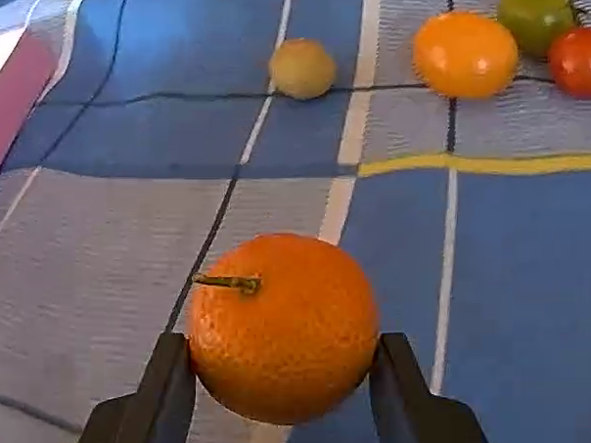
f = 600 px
Q1. To grab the red tomato at (589, 64), should the gripper move toward the left or right side of the image?
A1. Right

Q2. Suppose the frame gets spun around a half turn. Would the large orange at (280, 341) then be to the right or left of the green tomato at (535, 10)?
A2. Right

Q3. If the arm slides the small tan fruit at (301, 67) to the right in the image, does that move it toward or away from the green tomato at (535, 10)?
A3. Toward

Q4. Measuring horizontal pixel position from the image's left edge, is the red tomato at (589, 64) nearer to that edge than the large orange at (280, 341)?
A4. No

Q5. Is the claim 'the red tomato at (589, 64) is nearer the camera than the large orange at (280, 341)' true?
A5. No

Q6. Sweeping your gaze down the frame from its upper edge, which would you notice first, the green tomato at (535, 10) or the large orange at (280, 341)?
A6. The green tomato

